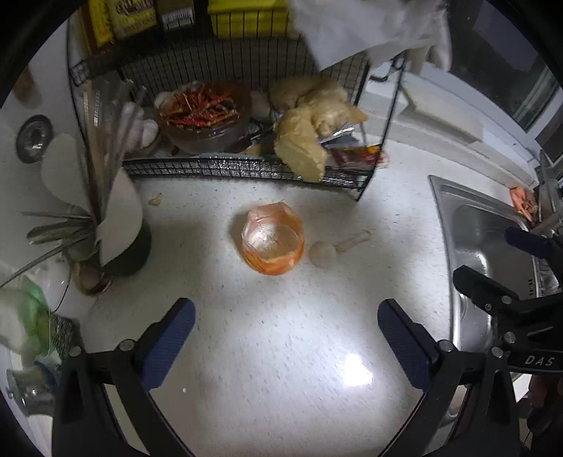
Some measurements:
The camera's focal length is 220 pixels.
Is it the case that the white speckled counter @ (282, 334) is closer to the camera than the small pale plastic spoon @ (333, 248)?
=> Yes.
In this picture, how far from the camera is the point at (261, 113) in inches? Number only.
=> 9.7
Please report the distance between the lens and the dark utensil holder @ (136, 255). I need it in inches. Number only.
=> 8.0
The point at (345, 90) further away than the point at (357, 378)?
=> Yes.
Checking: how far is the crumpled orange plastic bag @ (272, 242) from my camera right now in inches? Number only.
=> 9.6
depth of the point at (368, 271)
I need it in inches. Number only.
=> 9.6
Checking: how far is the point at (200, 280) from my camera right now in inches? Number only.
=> 9.1
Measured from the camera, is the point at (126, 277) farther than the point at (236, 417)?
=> Yes.
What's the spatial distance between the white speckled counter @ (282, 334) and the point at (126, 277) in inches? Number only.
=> 8.3
